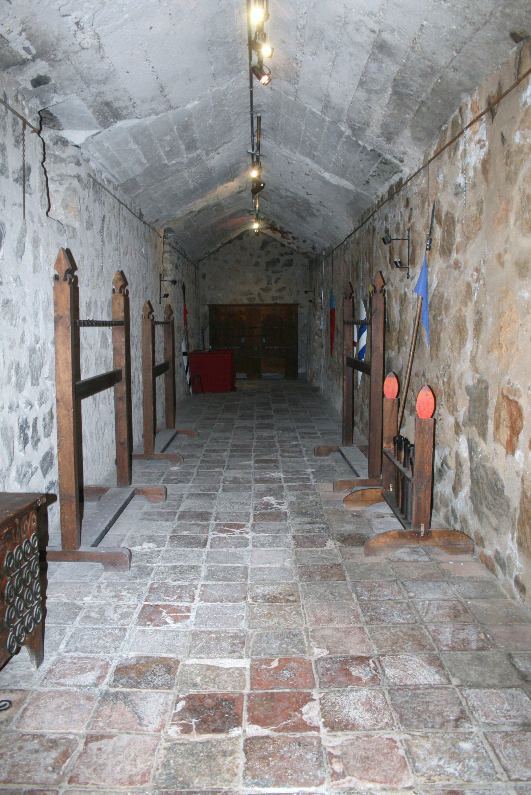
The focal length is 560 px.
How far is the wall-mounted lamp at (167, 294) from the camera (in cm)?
728.3
